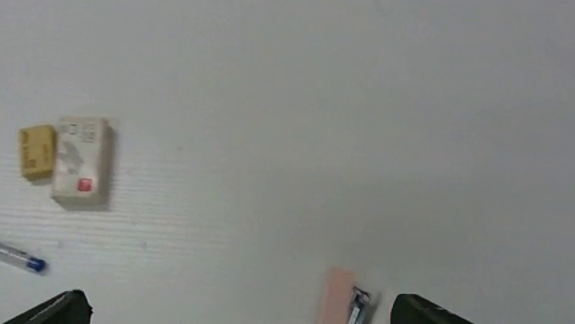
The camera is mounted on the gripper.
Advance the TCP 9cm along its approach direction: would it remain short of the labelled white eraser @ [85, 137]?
yep
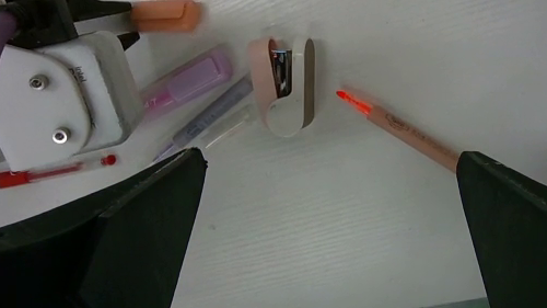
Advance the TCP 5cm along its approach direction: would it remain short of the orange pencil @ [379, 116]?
yep
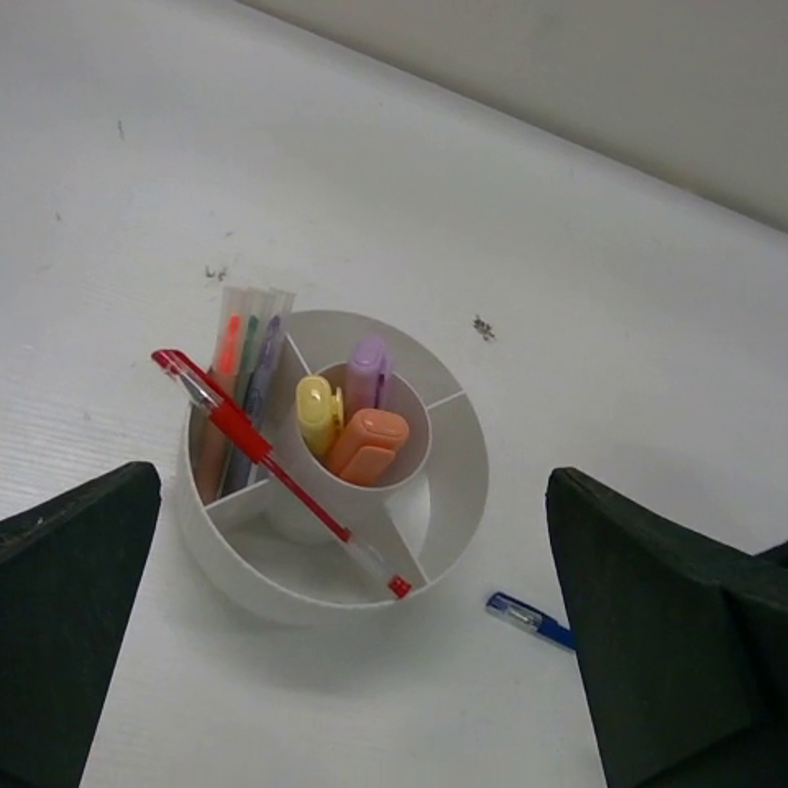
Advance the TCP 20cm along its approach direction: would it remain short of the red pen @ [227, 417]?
nope
